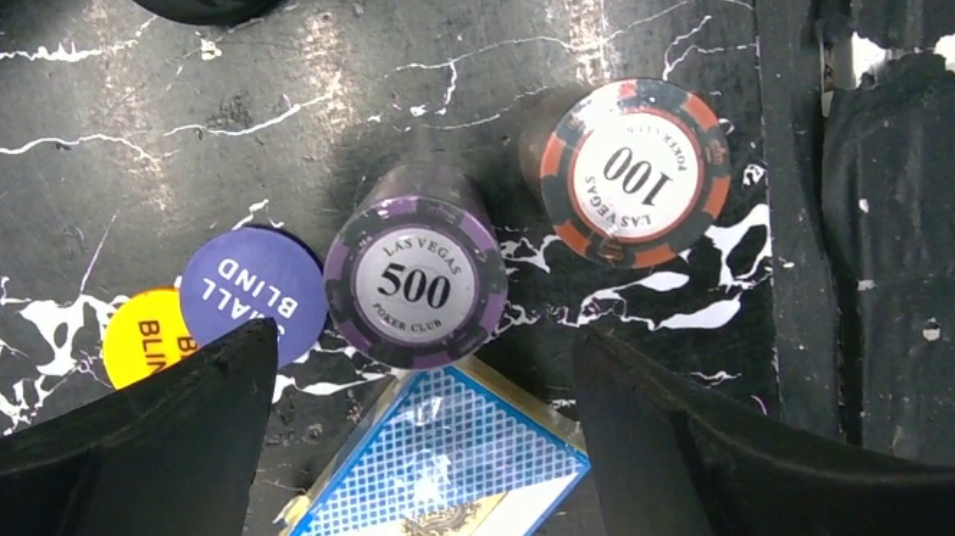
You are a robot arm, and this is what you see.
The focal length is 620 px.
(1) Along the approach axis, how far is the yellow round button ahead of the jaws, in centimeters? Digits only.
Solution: 3.1
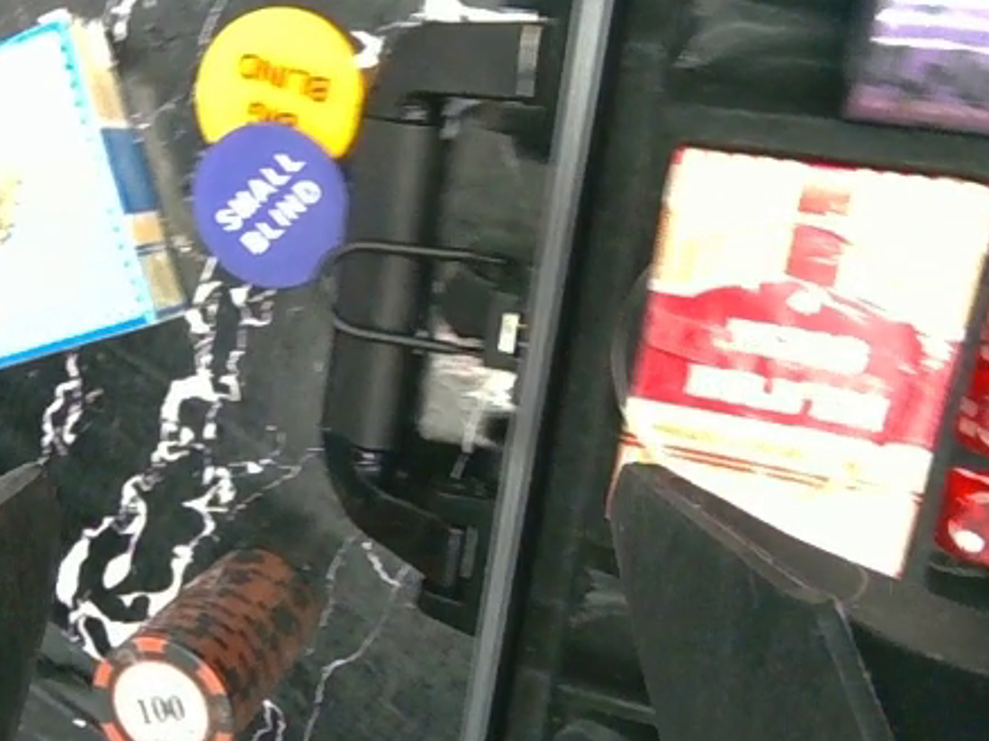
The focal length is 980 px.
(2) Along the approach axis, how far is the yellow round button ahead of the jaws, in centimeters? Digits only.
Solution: 15.4
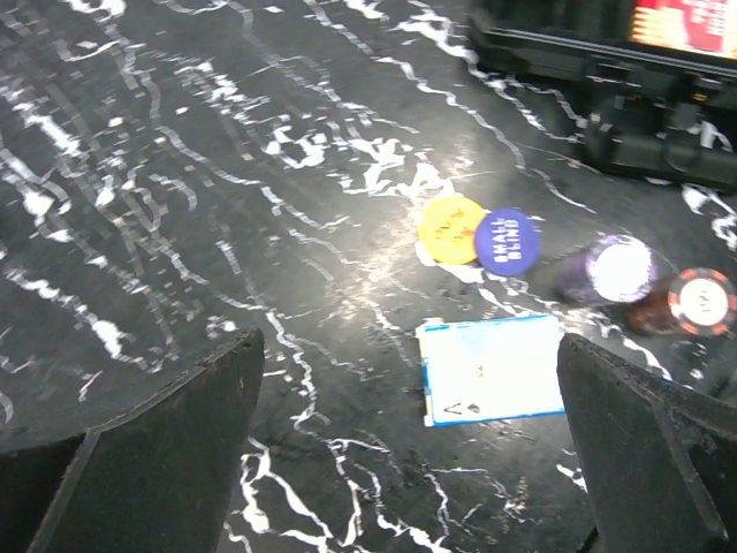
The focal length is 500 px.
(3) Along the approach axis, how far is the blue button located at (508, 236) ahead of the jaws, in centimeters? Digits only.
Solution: 16.6
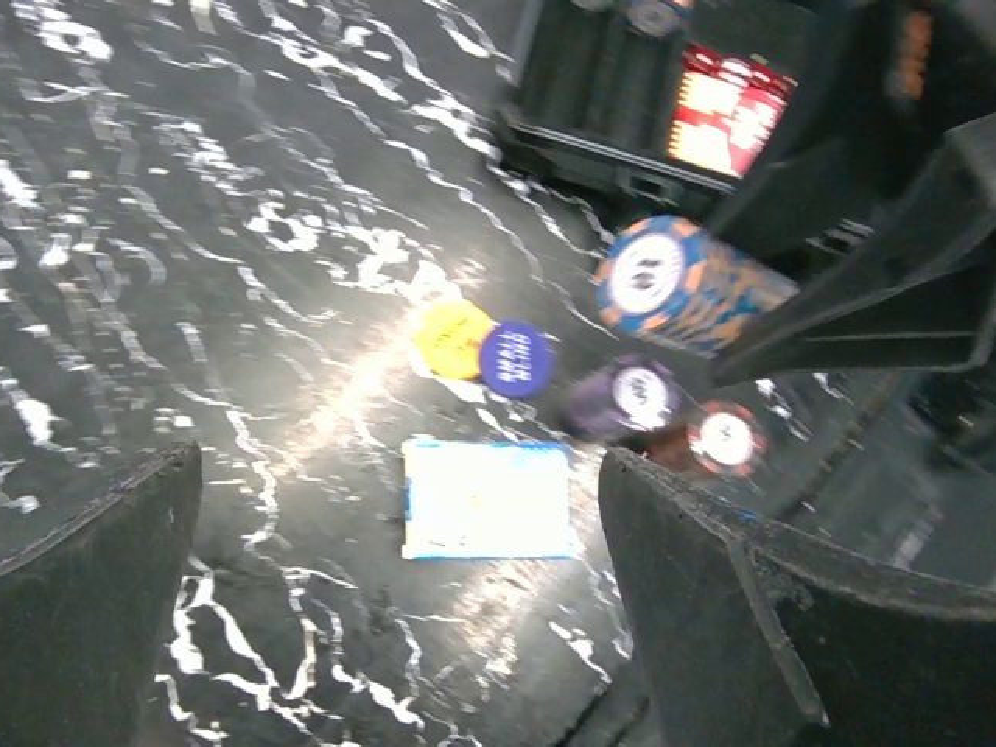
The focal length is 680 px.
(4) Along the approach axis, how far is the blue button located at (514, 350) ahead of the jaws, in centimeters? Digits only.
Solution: 19.7
